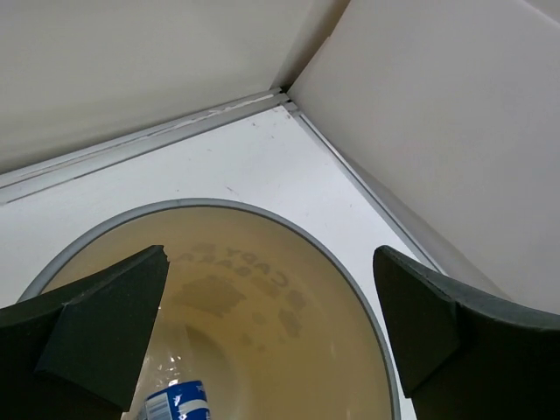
**Question:** which one is more distant pixel (364,222) or pixel (359,157)
Return JSON.
**Answer:** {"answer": "pixel (359,157)"}

**Question:** If I'm looking through this camera, how far away is pixel (437,374), in cm? Return JSON.
**Answer:** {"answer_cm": 8.8}

**Question:** Nearer to camera: pixel (184,391), or pixel (319,32)? Return JSON.
**Answer:** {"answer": "pixel (184,391)"}

**Question:** From this vantage point, how far off is pixel (277,256), in cm? Return JSON.
**Answer:** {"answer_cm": 29.3}

